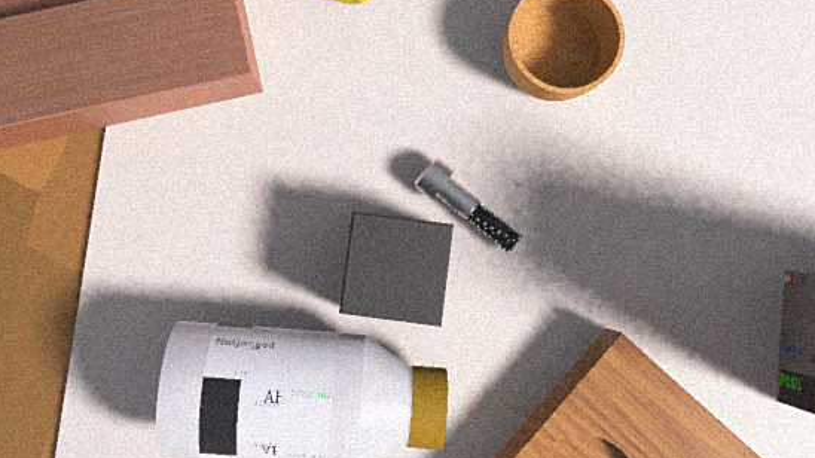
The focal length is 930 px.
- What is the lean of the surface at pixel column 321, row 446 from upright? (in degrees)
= 58
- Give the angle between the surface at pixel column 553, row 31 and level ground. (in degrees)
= 0
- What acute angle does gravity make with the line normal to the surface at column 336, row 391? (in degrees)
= 15
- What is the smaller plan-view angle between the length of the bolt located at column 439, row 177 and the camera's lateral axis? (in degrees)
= 40
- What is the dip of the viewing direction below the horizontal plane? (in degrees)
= 87
